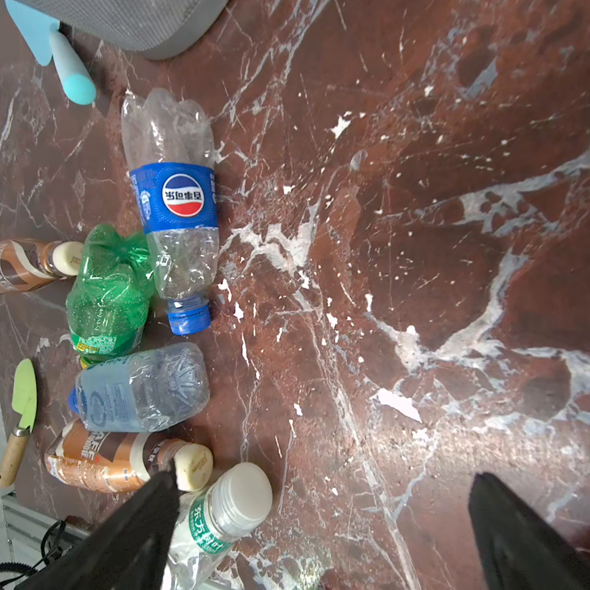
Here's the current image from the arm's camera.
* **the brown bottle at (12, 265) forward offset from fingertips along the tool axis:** 273 millimeters.
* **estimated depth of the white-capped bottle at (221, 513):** 225 millimeters.
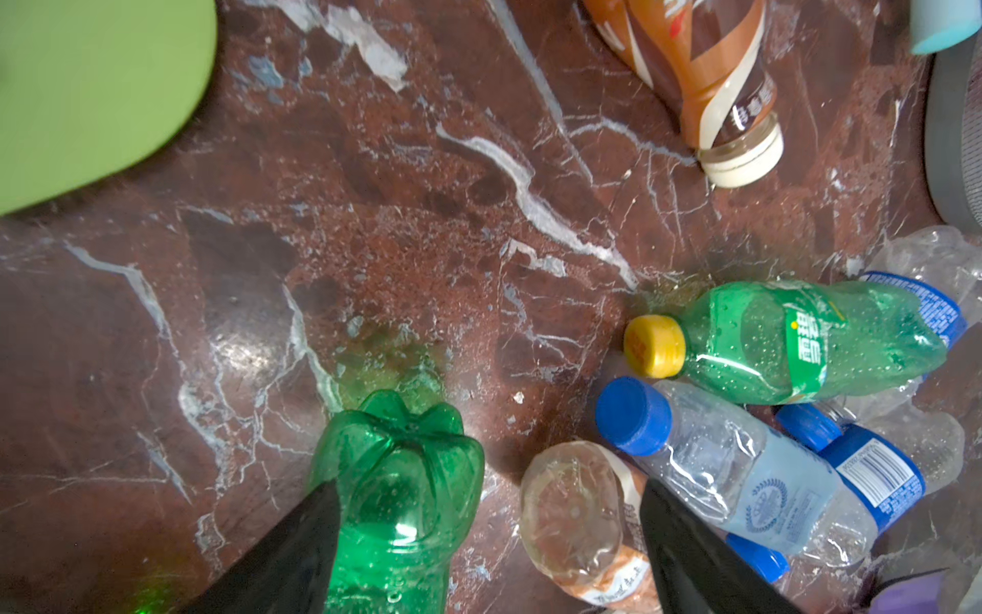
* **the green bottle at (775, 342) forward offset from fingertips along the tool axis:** 75 millimeters.
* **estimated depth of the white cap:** 167 millimeters.
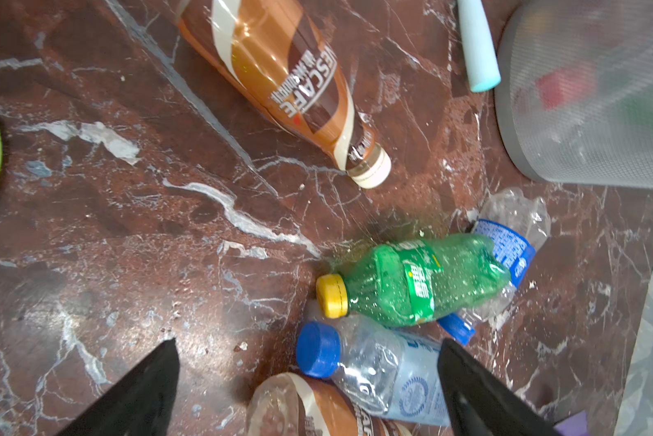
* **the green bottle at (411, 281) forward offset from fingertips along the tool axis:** 96 millimeters.
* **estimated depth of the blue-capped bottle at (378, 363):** 194 millimeters.
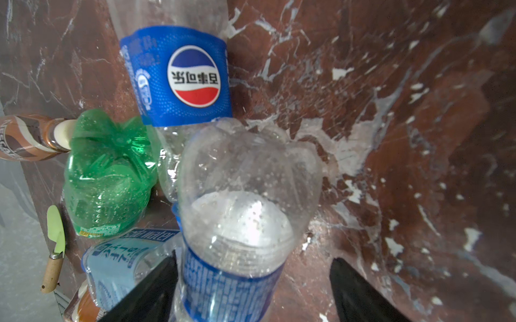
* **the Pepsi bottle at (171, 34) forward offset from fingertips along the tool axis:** 36 millimeters.
